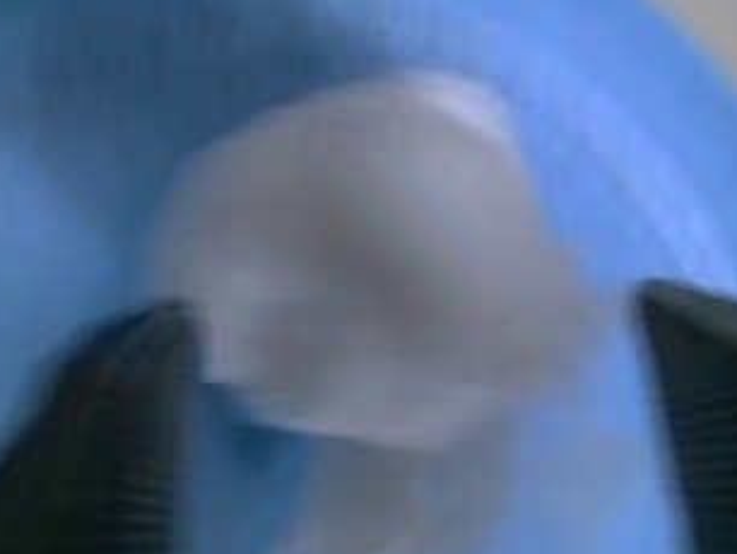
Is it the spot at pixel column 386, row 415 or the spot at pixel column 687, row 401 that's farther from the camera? The spot at pixel column 386, row 415
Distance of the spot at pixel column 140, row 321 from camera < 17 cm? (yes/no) Yes
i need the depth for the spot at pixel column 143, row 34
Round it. 15 cm
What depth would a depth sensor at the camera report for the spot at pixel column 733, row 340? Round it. 8 cm
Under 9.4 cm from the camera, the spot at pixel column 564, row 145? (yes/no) No
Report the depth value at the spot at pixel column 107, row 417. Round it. 7 cm
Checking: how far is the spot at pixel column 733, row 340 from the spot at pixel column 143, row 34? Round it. 10 cm
